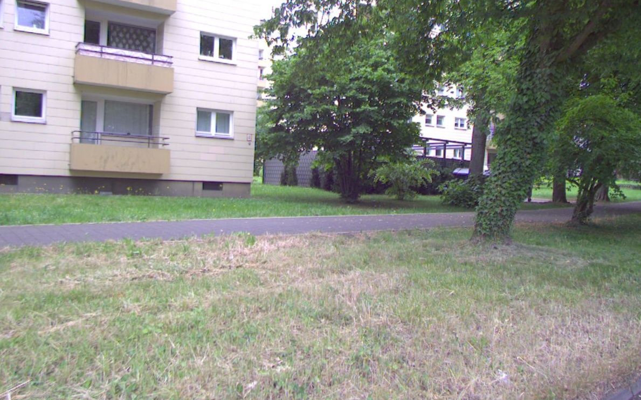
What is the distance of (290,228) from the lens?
10444 millimetres

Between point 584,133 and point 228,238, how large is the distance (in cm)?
759

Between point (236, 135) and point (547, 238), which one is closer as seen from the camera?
point (547, 238)

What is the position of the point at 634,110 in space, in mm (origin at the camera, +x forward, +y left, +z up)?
(11544, -6518, 1811)

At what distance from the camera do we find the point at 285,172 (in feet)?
90.9

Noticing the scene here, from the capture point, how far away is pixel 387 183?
84.1 feet

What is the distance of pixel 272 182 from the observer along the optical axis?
28195mm

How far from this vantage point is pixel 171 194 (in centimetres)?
1831

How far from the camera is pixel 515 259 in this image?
7730 mm

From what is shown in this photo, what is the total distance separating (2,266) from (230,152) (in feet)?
46.8

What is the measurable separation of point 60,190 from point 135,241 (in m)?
10.3

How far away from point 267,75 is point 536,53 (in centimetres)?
1278

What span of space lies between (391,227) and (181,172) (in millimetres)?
9840

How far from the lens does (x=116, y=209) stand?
12.2 metres

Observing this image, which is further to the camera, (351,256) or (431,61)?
(431,61)

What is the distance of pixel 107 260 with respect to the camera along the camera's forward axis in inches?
243

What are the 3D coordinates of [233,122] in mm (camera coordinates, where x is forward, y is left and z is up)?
(19437, 3200, 2753)

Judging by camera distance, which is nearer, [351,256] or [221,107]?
[351,256]

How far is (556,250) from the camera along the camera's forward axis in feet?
29.3

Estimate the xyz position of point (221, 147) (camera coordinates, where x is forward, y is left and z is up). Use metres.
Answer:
(19.20, 3.63, 1.85)

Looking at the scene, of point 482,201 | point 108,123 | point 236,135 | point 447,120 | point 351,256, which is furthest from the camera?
point 447,120

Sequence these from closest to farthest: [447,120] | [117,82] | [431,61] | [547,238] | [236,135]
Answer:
[547,238], [431,61], [117,82], [236,135], [447,120]

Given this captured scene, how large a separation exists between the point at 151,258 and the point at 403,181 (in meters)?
17.1
